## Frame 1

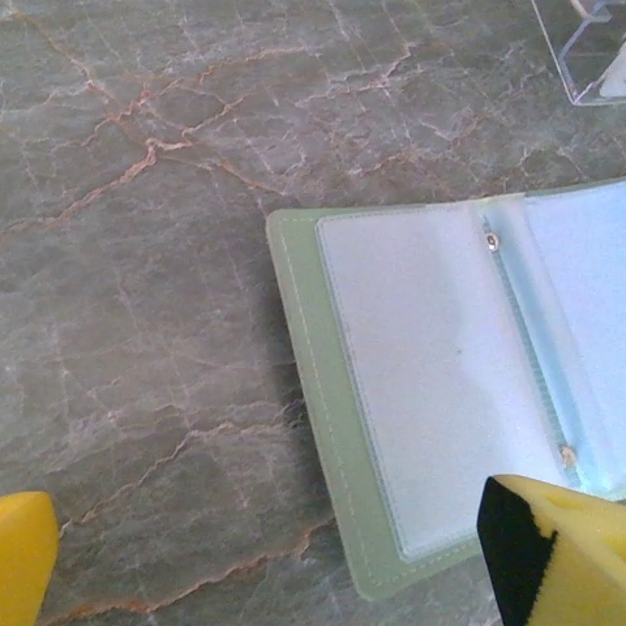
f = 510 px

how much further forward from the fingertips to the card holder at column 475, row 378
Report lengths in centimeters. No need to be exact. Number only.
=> 6
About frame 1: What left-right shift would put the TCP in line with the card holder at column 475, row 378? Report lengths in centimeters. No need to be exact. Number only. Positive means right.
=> 6
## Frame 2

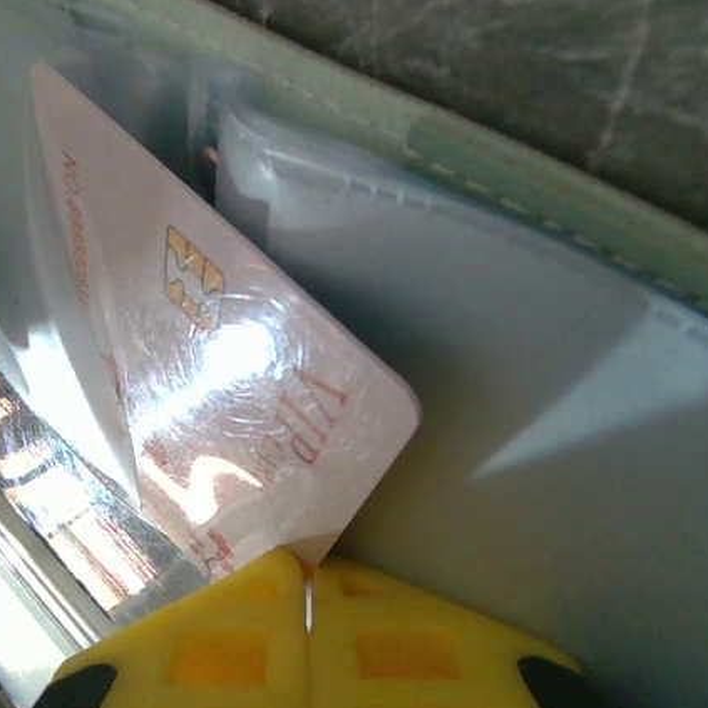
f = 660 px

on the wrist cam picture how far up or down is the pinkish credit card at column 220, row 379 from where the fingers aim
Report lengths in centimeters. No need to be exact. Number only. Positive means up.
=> 3
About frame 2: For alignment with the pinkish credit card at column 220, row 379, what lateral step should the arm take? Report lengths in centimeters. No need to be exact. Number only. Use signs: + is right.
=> -1
